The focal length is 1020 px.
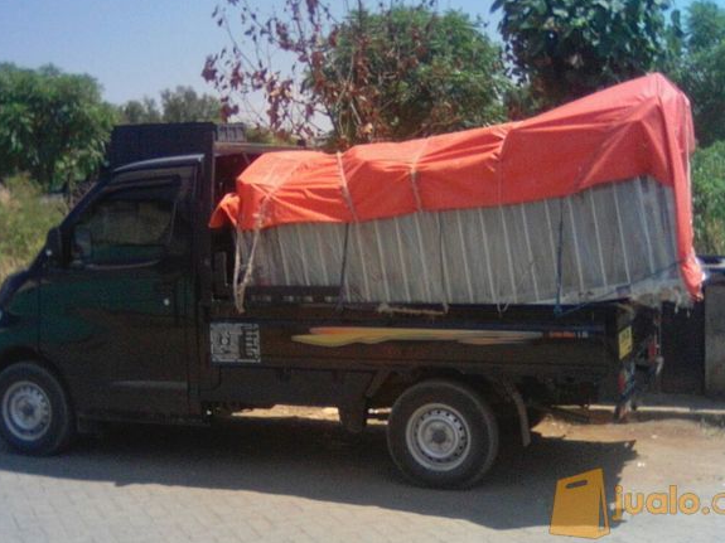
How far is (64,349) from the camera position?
795cm

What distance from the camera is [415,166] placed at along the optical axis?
6806 mm

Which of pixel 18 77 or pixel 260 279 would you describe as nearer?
pixel 260 279

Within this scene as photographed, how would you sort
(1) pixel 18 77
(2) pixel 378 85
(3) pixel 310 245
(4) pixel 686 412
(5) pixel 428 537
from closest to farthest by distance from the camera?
(5) pixel 428 537 < (3) pixel 310 245 < (4) pixel 686 412 < (2) pixel 378 85 < (1) pixel 18 77

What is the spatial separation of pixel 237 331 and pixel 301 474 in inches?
47.2

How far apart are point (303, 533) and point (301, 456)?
191 cm

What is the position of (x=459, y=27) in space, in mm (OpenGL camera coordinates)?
(1233, 3108, -12911)

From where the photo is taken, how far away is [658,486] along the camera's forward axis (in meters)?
6.97

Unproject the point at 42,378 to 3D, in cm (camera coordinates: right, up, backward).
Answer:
(-256, -86, -806)

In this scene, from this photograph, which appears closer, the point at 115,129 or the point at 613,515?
the point at 613,515

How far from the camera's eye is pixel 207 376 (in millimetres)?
7520

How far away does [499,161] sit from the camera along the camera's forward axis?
6568mm

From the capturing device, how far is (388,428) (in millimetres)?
7121

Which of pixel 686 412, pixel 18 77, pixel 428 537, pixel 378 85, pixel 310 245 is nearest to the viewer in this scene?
pixel 428 537

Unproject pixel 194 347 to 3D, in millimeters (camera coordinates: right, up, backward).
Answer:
(-1247, -563, -7529)

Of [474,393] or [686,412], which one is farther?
[686,412]

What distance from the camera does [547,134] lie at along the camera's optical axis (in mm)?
6452

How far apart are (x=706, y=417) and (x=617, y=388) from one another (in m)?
2.25

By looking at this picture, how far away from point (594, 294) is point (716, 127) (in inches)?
603

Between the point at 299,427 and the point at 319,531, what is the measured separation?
9.38ft

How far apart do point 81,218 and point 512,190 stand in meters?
3.50

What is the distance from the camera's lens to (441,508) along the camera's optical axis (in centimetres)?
663

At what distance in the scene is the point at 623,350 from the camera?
6.64 m
